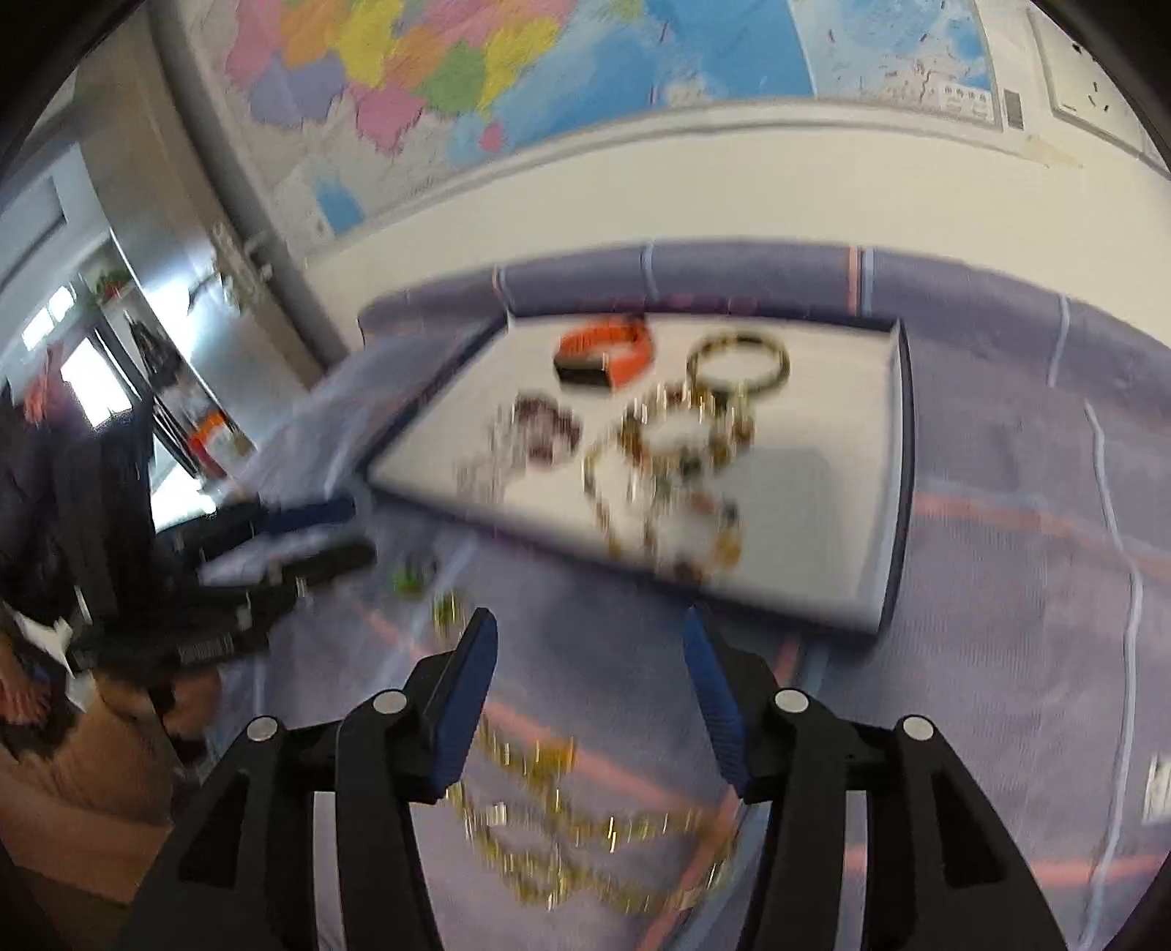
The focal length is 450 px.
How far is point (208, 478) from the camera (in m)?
2.46
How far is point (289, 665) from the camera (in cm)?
21.1
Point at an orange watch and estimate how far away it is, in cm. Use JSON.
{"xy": [583, 361], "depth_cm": 26.0}
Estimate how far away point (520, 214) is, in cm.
36.1
